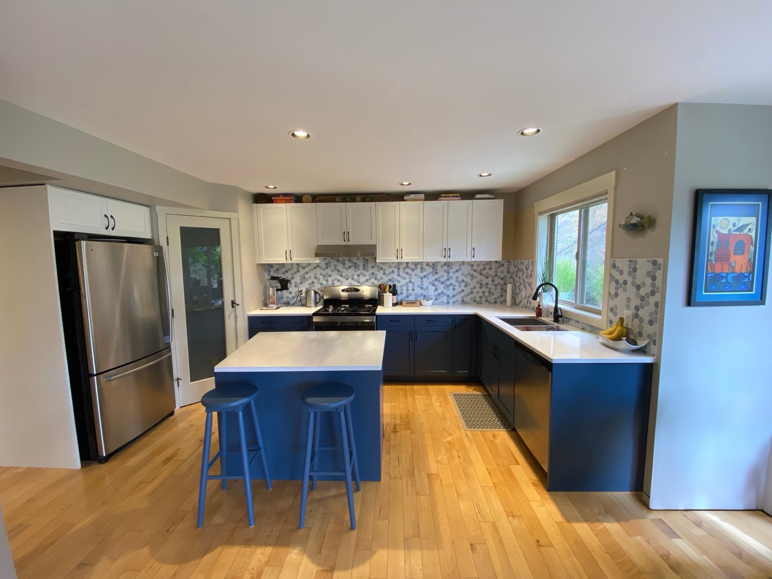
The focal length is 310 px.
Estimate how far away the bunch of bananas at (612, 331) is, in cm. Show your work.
Edge pixels: (599, 334), (623, 318)
Physical size ≈ 18.7 cm
Apparent size = √((623 - 599)² + (334 - 318)²) = 29 px
Depth = focal length · physical size / apparent size = 310 · 18.7 / 29 = 199.9 cm
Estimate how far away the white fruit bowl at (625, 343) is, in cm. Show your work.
Edge pixels: (597, 337), (648, 343)
Physical size ≈ 30.6 cm
Apparent size = √((648 - 597)² + (343 - 337)²) = 51 px
Depth = focal length · physical size / apparent size = 310 · 30.6 / 51 = 186.0 cm
